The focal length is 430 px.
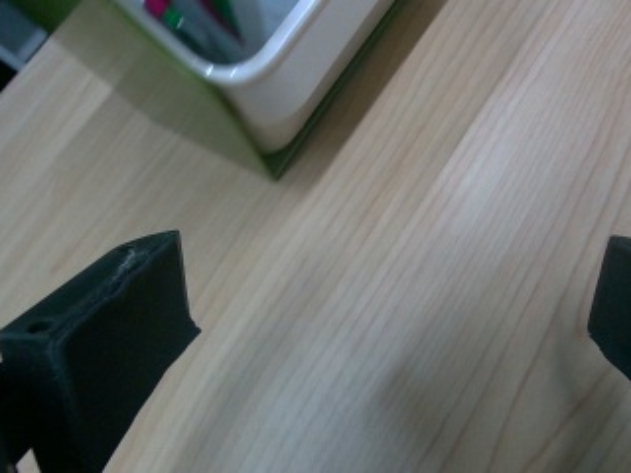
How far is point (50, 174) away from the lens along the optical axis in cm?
28.6

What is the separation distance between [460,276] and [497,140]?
0.051 metres

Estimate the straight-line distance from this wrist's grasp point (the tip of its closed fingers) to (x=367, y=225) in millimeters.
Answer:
44

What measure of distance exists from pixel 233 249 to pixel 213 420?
0.216 ft

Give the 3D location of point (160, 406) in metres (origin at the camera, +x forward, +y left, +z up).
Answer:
(0.164, 0.057, -0.064)

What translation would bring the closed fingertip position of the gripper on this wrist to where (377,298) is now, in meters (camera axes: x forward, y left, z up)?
(0.028, -0.002, -0.013)

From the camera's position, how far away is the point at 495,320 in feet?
0.393

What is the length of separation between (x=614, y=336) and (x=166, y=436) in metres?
0.146

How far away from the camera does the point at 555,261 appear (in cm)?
11.8

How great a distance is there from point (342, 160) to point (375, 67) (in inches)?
1.91

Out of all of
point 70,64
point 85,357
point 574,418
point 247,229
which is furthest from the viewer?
point 70,64

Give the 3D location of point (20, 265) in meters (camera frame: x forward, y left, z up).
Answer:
(0.255, 0.166, -0.016)

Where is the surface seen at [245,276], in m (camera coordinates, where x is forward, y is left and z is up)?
(0.172, 0.027, -0.016)

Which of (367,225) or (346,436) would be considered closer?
(346,436)

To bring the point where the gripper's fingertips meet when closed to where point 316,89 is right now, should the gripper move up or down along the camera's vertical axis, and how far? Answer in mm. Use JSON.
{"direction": "up", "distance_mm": 55}

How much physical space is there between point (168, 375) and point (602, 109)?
0.591 ft

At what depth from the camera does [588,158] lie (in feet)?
0.413

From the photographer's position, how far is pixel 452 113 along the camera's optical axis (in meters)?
0.157

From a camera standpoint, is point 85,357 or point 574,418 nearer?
point 85,357

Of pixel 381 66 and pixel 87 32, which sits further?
pixel 381 66

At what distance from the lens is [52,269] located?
9.38 inches

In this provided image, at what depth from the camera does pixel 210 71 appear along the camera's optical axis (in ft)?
0.379

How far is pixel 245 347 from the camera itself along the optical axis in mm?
158

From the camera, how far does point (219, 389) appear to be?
0.510ft

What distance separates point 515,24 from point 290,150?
0.102m

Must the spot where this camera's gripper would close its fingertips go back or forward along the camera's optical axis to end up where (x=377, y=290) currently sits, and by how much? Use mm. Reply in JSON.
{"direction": "forward", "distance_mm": 30}

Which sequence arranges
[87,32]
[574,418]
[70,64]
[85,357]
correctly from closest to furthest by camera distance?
[85,357], [574,418], [87,32], [70,64]
